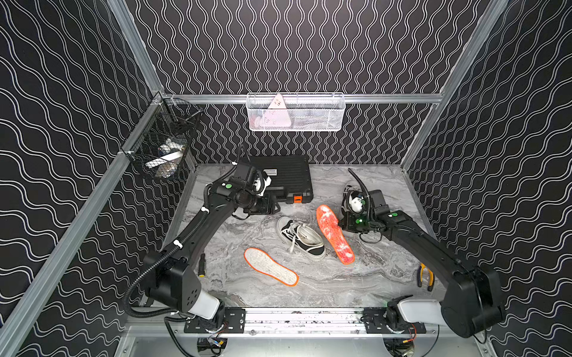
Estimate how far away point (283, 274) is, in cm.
85.5
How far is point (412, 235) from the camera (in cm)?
55.7
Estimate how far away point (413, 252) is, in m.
0.543
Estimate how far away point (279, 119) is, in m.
0.891
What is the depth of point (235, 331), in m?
0.758
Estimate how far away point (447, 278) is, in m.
0.450
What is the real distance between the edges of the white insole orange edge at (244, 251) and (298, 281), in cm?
24.5
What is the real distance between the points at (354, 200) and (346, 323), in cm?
42.7
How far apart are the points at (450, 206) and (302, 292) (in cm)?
69.4
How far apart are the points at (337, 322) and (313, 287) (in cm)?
13.4
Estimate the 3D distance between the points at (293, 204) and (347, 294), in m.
0.440
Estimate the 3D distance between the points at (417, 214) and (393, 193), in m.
0.148
